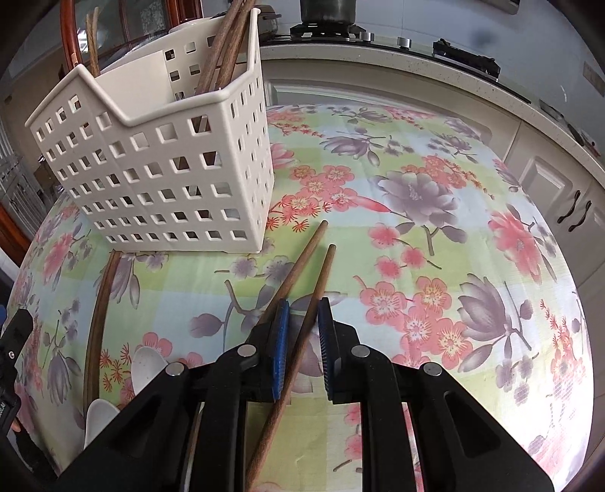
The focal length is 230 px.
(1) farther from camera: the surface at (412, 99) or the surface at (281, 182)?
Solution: The surface at (412, 99)
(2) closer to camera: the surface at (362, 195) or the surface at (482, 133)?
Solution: The surface at (362, 195)
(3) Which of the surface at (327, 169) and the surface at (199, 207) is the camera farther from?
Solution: The surface at (327, 169)
